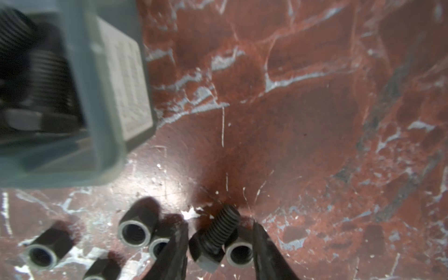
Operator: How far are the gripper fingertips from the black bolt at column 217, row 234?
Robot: about 0.4 cm
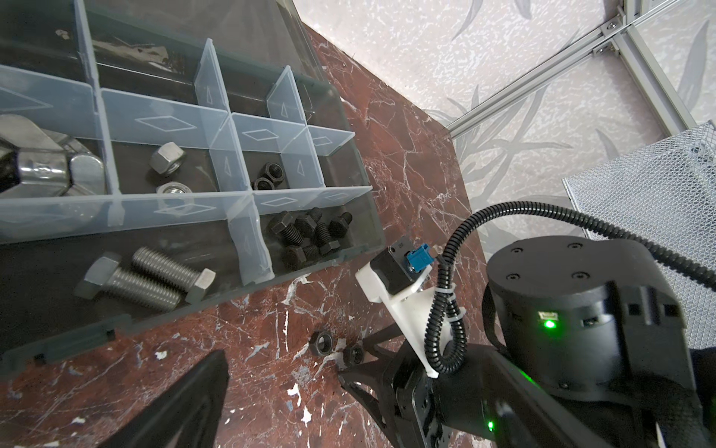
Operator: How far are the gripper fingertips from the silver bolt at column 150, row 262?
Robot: about 15.6 cm
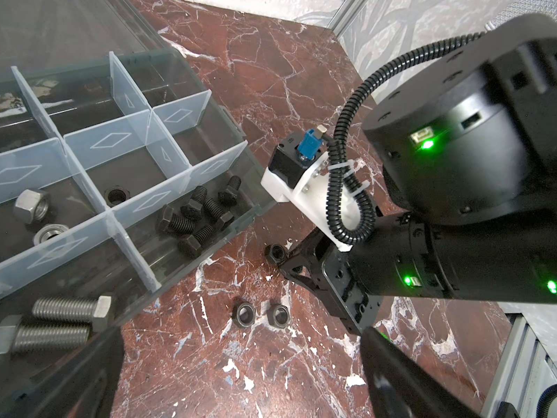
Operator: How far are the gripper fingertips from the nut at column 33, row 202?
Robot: about 18.5 cm
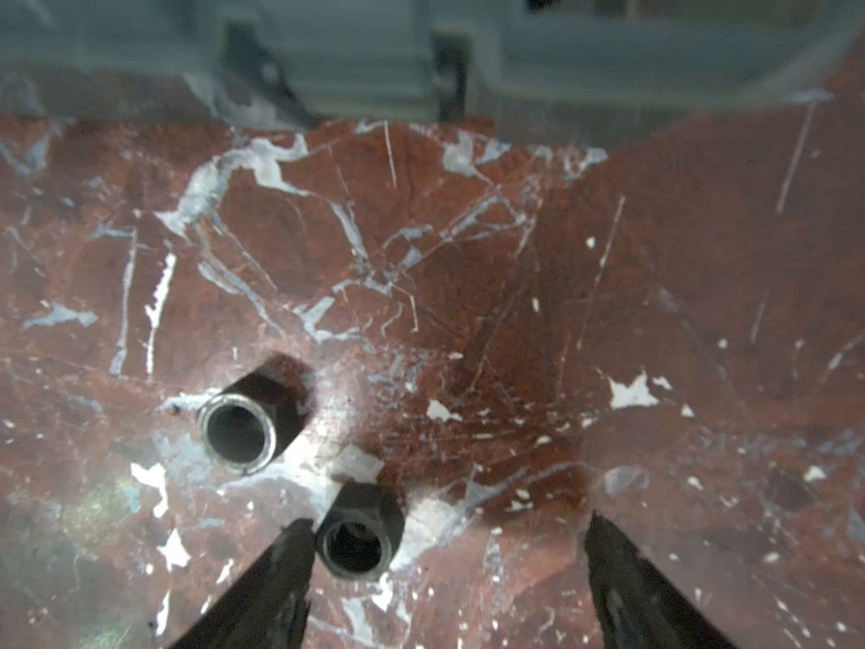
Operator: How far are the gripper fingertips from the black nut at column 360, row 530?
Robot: about 2.4 cm
